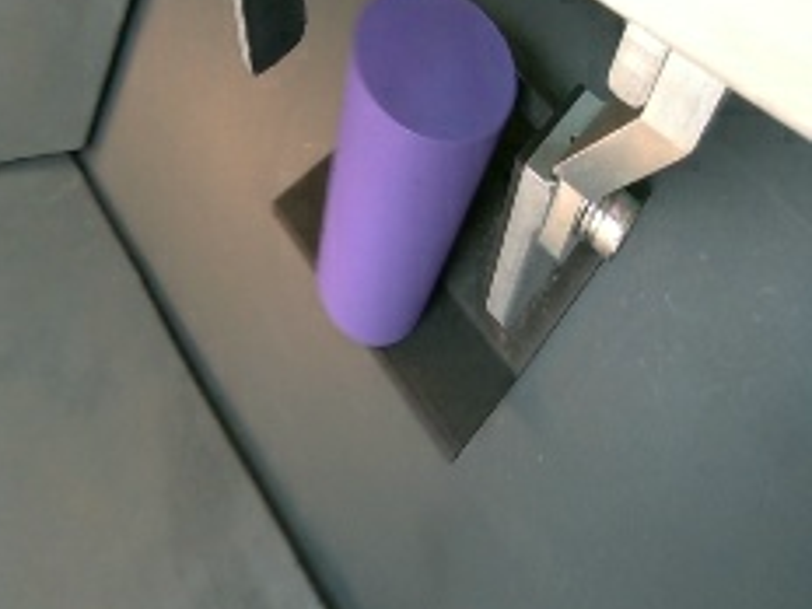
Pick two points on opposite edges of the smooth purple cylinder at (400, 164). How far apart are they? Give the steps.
Real size ≈ 4.5 cm
Edge pixels: (338, 152), (479, 180)
Apparent size = √((479 − 338)² + (180 − 152)²) = 144 px
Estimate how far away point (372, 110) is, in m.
0.152
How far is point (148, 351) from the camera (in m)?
0.347
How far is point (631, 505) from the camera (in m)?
0.219
